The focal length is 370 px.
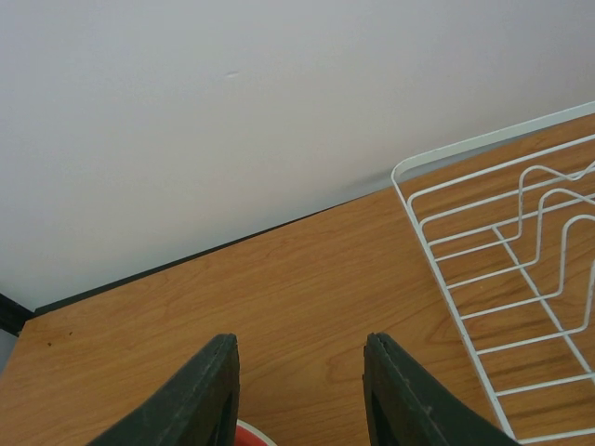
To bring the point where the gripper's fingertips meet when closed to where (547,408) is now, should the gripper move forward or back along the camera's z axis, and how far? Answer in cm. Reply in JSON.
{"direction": "forward", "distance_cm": 15.0}

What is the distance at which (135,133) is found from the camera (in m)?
0.375

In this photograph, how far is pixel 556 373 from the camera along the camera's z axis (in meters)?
0.256

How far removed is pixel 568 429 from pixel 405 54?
0.328 metres

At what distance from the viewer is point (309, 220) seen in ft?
1.482

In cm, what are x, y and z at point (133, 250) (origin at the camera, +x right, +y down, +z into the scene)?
(-21.9, 3.6, 49.4)

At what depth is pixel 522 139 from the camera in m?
0.417

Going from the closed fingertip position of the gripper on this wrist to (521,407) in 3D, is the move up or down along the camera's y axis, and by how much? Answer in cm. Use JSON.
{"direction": "down", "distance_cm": 9.3}

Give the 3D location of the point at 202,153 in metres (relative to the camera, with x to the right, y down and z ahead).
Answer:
(-0.102, -0.078, 0.401)

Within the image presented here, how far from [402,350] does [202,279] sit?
397 millimetres

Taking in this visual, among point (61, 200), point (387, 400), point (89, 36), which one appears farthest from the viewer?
point (61, 200)

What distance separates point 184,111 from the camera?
1.197 feet

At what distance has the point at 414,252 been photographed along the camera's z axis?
36.8cm

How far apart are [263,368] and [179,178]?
0.752ft

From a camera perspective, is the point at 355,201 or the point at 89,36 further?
the point at 355,201

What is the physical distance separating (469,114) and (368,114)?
0.384 ft

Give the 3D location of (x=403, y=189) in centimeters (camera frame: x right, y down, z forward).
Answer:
(12.9, -4.2, 43.1)

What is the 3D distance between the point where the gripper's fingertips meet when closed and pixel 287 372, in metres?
0.255

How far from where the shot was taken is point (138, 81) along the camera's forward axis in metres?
0.340

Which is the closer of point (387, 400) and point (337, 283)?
point (387, 400)

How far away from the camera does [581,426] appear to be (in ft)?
0.765

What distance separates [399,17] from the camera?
0.326 metres

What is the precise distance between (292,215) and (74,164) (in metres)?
0.258

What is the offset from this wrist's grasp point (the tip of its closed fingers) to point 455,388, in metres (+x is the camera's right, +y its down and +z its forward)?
(0.120, 0.090, 0.178)

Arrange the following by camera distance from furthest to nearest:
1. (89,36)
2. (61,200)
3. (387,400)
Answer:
(61,200), (89,36), (387,400)

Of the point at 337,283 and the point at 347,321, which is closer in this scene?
the point at 347,321

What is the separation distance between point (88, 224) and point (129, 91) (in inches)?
7.69
